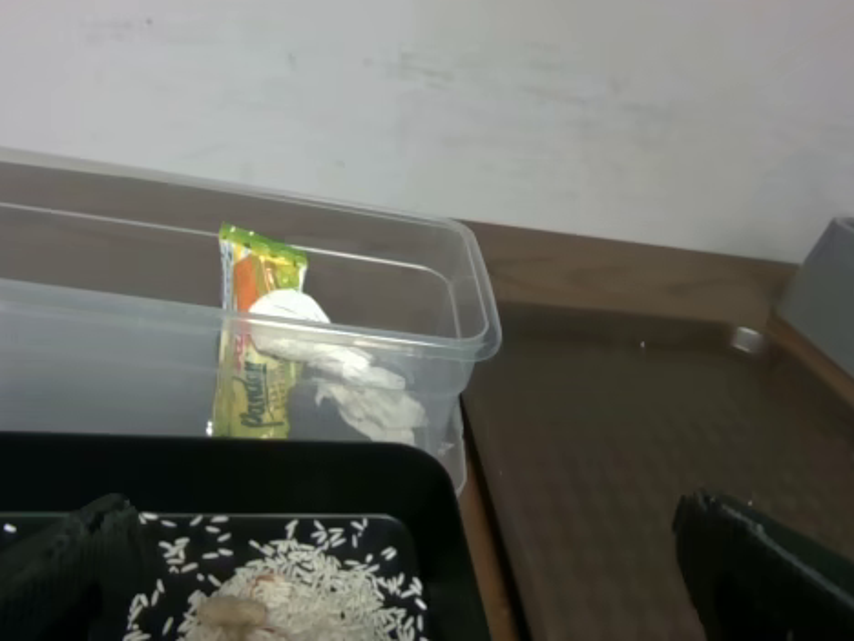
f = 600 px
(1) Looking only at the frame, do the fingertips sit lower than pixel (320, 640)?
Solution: No.
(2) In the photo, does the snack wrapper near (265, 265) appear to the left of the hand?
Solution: yes
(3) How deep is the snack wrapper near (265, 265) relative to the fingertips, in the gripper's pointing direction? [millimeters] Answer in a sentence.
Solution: The remaining forward travel before the fingers are even with the snack wrapper near (265, 265) is 249 millimeters.
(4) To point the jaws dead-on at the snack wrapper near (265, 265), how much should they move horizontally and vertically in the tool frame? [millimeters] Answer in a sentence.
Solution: To line the gripper up with the snack wrapper near (265, 265) in its own frame, it should move 81 millimeters to the left and 54 millimeters down.
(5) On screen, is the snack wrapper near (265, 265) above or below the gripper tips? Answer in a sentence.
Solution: The snack wrapper near (265, 265) appears above the gripper tips in the image.
